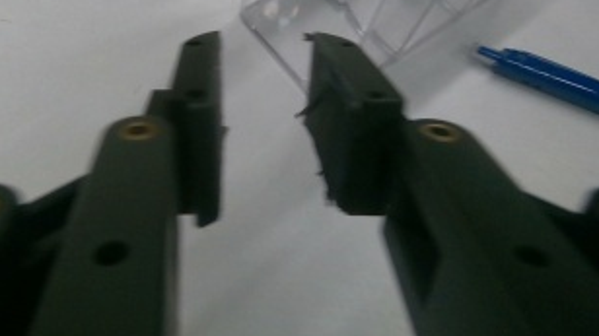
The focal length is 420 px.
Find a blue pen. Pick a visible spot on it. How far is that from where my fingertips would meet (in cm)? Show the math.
Where the fingertips would meet: pixel (256, 90), depth ≈ 10.8 cm
Blue pen: pixel (584, 92), depth ≈ 16.8 cm
Forward = object depth − fingertip depth = 16.8 − 10.8 = 6.0 cm
Right of the fingertips ≈ 13.5 cm
Down from the fingertips ≈ -0.2 cm
Distance = √(forward² + right² + down²) = √(6.0² + 13.5² + (-0.2)²) = 14.8 cm
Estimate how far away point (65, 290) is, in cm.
5.1
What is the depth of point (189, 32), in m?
0.183
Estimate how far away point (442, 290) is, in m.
0.060
